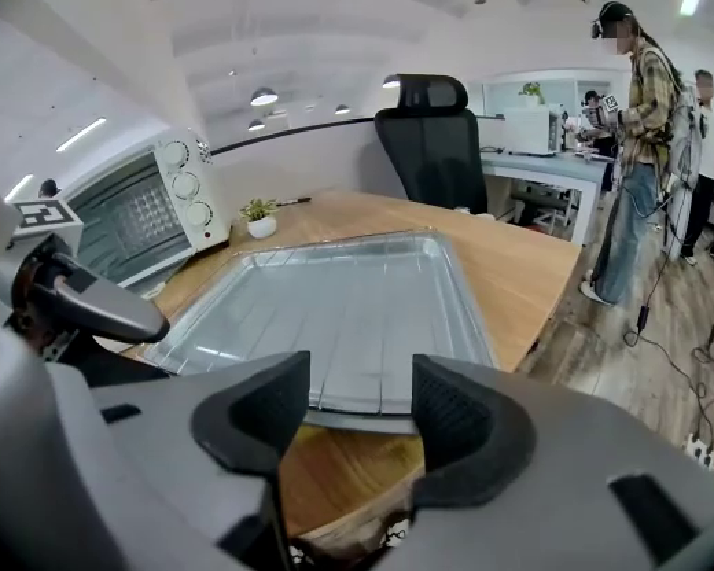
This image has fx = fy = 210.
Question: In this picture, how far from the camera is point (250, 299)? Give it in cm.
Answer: 23.5 centimetres

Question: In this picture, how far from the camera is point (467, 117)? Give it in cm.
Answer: 63.9 centimetres

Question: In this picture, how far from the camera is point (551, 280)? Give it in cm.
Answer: 15.8 centimetres

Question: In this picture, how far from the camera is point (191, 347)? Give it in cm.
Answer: 18.4 centimetres

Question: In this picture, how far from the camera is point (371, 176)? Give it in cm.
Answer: 81.2 centimetres

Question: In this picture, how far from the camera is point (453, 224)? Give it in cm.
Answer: 29.3 centimetres

